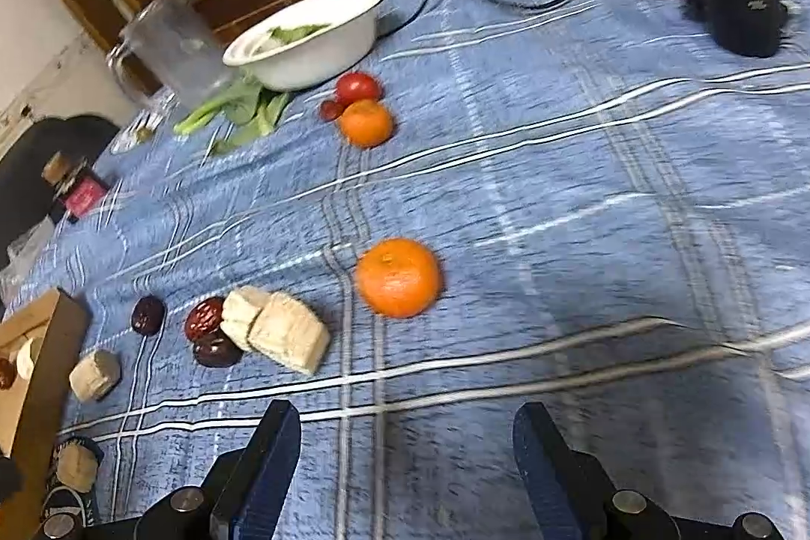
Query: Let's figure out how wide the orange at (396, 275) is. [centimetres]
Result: The orange at (396, 275): about 3.3 centimetres.
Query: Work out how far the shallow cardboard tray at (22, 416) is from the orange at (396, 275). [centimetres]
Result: Roughly 29.0 centimetres.
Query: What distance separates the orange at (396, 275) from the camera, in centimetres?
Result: The camera is 18.2 centimetres from the orange at (396, 275).
